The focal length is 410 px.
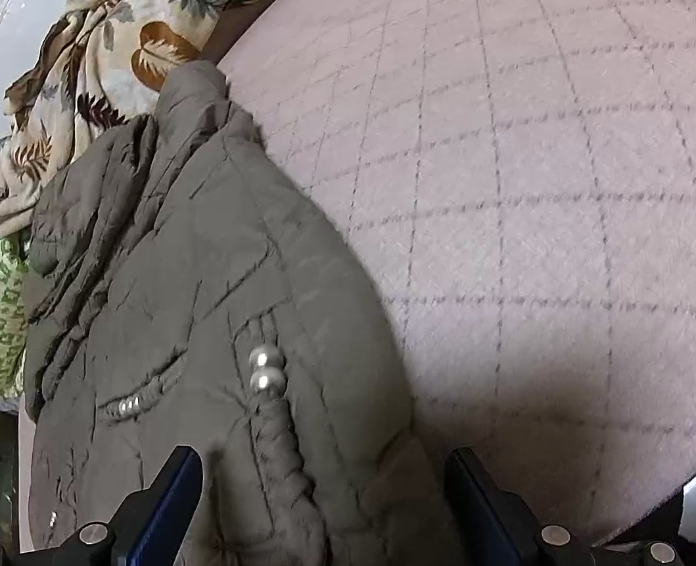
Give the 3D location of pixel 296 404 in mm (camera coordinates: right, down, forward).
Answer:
(-15, 35, 113)

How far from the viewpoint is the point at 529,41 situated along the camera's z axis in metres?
0.14

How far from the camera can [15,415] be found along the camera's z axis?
1.02 m

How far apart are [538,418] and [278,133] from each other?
0.25 m

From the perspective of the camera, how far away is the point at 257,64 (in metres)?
0.38

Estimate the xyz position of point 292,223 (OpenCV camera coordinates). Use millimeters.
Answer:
(-22, -24, 162)

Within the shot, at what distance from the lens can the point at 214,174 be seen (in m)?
0.22

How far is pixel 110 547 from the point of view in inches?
2.30

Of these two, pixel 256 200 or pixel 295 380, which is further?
pixel 256 200

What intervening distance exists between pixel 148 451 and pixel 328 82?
0.25 metres

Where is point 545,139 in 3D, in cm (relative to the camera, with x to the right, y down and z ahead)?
(6.9, -5.2, 12.4)

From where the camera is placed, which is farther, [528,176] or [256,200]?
[256,200]

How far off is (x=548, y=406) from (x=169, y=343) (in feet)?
0.55

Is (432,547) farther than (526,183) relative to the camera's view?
No

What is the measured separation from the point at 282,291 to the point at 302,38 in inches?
11.65

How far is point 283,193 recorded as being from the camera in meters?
0.18

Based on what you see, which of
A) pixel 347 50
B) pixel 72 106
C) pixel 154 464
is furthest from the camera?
pixel 72 106

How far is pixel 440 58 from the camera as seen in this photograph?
0.18 meters

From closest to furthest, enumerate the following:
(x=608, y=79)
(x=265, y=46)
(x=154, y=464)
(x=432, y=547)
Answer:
(x=432, y=547), (x=608, y=79), (x=154, y=464), (x=265, y=46)

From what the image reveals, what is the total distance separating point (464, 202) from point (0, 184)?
0.91 metres

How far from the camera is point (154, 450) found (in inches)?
6.39

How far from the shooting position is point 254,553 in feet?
0.33

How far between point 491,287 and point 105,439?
0.24 m
